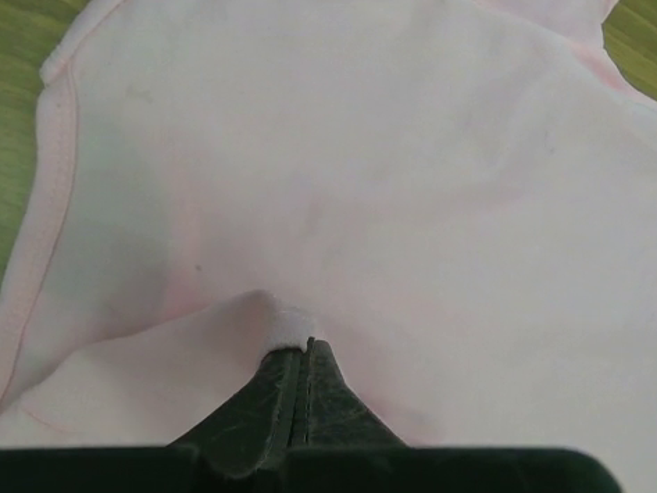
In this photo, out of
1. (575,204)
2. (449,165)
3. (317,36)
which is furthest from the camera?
(575,204)

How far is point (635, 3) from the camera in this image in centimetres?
30.5

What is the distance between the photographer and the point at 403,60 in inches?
10.31

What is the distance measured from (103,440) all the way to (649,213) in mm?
314

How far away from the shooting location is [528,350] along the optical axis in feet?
0.955

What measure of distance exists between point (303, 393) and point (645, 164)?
292 millimetres

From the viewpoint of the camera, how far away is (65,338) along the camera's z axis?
0.219 meters

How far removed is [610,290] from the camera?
1.013 ft

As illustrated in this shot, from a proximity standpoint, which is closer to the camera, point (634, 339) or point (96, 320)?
point (96, 320)

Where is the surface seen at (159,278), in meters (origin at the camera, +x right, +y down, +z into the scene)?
(-0.072, 0.014, 0.230)

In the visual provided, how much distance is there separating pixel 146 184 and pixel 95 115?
32 mm

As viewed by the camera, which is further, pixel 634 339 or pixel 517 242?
pixel 634 339

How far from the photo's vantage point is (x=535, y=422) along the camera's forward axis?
0.295m

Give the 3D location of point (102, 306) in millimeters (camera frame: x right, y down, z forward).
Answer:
(-94, 25, 223)

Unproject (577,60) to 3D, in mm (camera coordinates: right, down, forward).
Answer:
(131, -98, 294)

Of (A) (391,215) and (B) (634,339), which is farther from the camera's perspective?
(B) (634,339)

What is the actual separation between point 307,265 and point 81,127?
0.110 m

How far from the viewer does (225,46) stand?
23.5 centimetres

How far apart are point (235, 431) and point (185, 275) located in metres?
0.160

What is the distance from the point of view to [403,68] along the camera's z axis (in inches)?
10.32

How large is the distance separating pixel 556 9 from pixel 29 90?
25.2 centimetres

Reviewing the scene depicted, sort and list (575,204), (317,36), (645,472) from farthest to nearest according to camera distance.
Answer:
(645,472) → (575,204) → (317,36)

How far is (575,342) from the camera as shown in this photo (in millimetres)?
302
